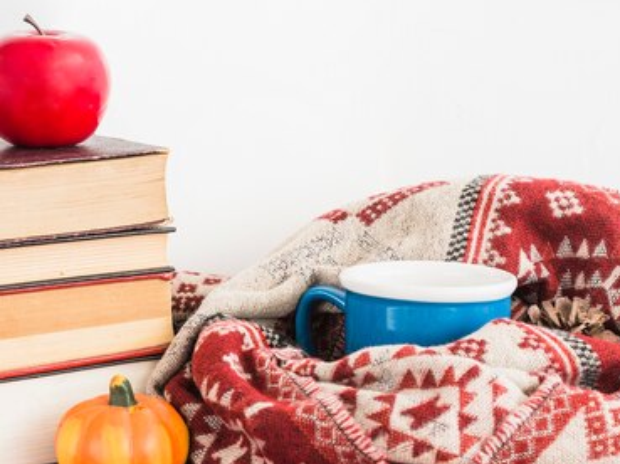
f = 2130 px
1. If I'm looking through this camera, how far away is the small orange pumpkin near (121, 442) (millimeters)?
Its depth is about 1246 millimeters.
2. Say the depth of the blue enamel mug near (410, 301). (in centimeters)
Depth: 129.9 centimeters.
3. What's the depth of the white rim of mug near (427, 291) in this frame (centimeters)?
129.6 centimeters.
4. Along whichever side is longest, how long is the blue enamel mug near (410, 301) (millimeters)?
Probably 134 millimeters.
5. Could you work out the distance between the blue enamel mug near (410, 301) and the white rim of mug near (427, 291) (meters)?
They're about 0.012 meters apart.
